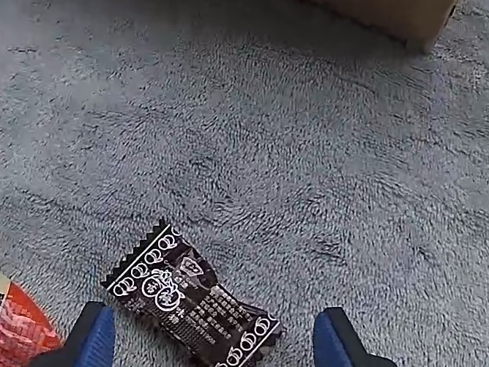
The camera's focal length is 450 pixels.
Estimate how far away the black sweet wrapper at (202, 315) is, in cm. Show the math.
True size ≈ 5.0 cm
Edge pixels: (133, 251), (253, 363)
Size in pixels = sqrt((253 - 133)^2 + (363 - 251)^2) = 164 px
Depth = focal length * true size / size in pixels = 450 * 5.0 / 164 = 13.7 cm
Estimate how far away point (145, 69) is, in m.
0.171
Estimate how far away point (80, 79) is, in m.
0.172
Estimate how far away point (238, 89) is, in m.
0.165
